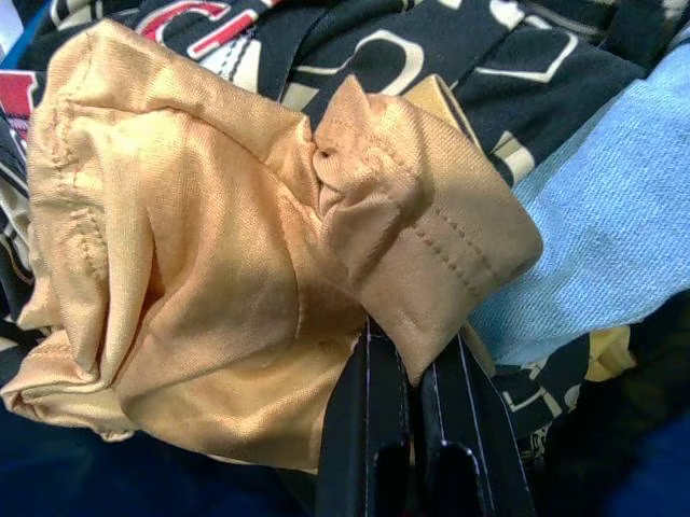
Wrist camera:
Prompt: How far is the spot at pixel (565, 80) from where the picture was taken? I need it in centimetres. Round it.
Response: 11cm

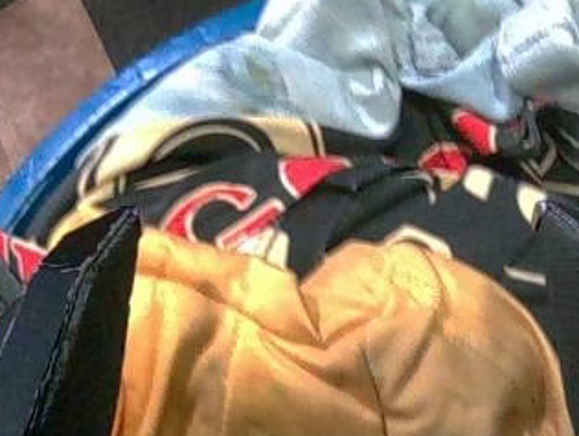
Prompt: How far is the black patterned cloth @ (256, 205) from where the picture was taken? I need it in centimetres. Round it.
Response: 22cm

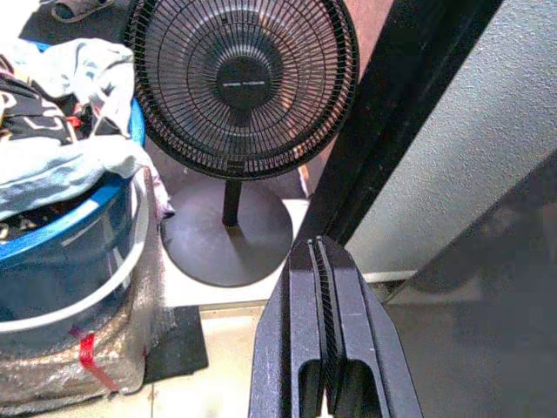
Prompt: How far is the spot at pixel (457, 88) from where the picture was taken? I need it in centimetres. Round it.
Response: 44cm

